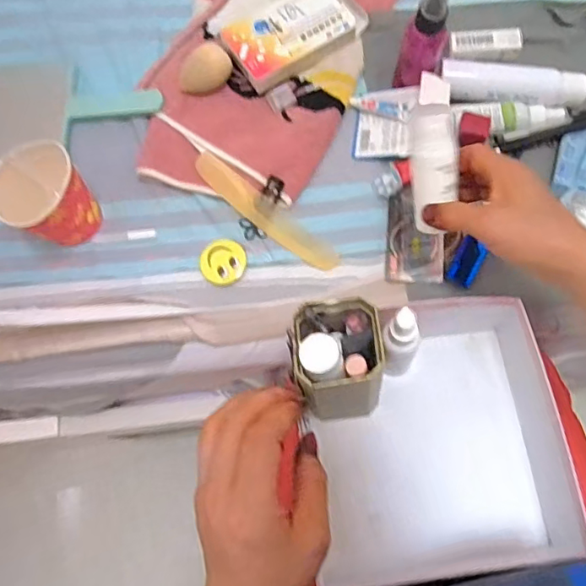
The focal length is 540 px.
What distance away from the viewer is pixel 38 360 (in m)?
0.54

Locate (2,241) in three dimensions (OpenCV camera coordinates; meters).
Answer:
(-0.272, -0.050, 0.543)

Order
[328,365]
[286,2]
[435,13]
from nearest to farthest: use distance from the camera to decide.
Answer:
[328,365]
[435,13]
[286,2]

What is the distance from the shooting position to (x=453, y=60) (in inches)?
20.47

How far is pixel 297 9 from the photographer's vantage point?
0.54 meters

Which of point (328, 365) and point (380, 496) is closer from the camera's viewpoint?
point (328, 365)

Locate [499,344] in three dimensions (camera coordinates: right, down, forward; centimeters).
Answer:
(20.1, 5.1, 51.6)

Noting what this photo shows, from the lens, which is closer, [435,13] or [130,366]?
[435,13]

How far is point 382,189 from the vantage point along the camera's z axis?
527 mm

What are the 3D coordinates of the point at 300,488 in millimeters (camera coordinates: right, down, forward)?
(6, 117, 340)

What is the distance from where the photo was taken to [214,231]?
0.53m

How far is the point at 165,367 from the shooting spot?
21.61 inches

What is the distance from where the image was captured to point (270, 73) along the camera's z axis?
0.53 metres

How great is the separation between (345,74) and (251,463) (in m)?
0.41

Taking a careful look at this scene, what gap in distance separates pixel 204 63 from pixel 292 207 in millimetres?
164

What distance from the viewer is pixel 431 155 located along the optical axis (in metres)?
0.39

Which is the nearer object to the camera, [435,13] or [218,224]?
[435,13]

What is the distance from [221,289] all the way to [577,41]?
46.3cm

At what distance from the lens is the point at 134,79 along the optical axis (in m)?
0.58

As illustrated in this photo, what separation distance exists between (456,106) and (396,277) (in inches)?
7.25

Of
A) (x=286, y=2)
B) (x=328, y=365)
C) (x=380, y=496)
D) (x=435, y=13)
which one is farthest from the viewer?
(x=286, y=2)

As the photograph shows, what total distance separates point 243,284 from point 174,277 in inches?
2.52

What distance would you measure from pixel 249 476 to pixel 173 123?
1.210 feet
